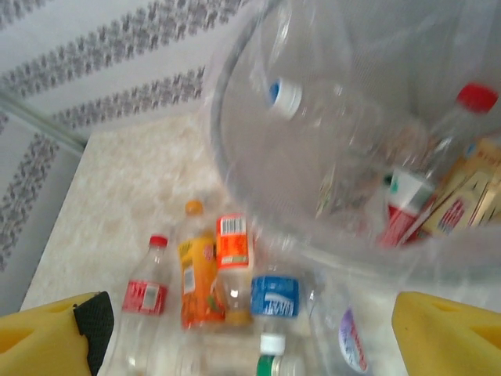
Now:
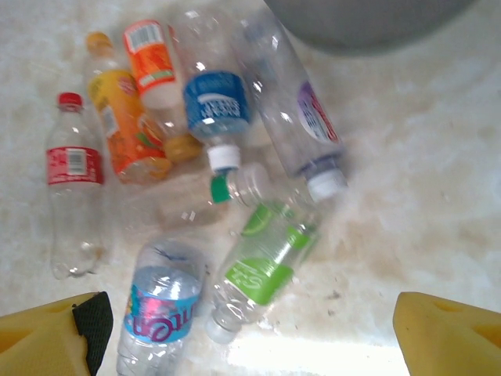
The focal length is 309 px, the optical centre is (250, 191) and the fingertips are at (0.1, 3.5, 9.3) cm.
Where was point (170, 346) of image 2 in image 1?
out of view
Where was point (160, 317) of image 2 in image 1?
out of view
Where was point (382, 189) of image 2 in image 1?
out of view
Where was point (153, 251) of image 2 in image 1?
out of view
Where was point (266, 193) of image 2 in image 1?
out of view
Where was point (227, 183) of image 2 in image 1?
[272, 365]
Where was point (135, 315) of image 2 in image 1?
out of view
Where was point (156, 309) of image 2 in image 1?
out of view
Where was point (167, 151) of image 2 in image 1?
[228, 319]
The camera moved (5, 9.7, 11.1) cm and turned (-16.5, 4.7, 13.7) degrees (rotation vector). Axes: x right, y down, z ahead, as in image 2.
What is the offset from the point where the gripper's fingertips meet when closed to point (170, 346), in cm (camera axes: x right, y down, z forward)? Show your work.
In image 1: out of view, so can't triangulate
Estimated depth ≈ 30.7 cm
Right of the camera ≈ -8.1 cm
Down from the camera ≈ 15.6 cm
From the fingertips = (right, down, depth) − fingertips = (-8.1, 15.6, 30.7) − (0.1, 3.5, 9.3) = (-8.2, 12.1, 21.4) cm
Is that point where the fingertips would close? no
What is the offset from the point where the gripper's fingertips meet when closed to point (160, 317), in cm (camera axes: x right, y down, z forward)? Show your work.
In image 1: out of view, so can't triangulate
Estimated depth ≈ 28.8 cm
Right of the camera ≈ -8.4 cm
Down from the camera ≈ 11.9 cm
From the fingertips = (right, down, depth) − fingertips = (-8.4, 11.9, 28.8) − (0.1, 3.5, 9.3) = (-8.5, 8.4, 19.5) cm
Is that point where the fingertips would close? no
